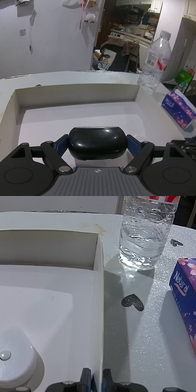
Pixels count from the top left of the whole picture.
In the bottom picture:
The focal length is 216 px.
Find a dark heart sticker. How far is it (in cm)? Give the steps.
Pixel: (131, 301)
Edges: (122, 298), (143, 304)
Span in the image = √((143 - 122)² + (304 - 298)²) = 22 px
Actual span ≈ 2.6 cm
Depth = focal length × actual span / span in the image = 216 × 2.6 / 22 = 25.5 cm
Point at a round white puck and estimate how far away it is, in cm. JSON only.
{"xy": [8, 356], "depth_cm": 17.2}
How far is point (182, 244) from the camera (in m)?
0.358
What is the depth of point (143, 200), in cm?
21.5
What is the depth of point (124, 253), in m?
0.283
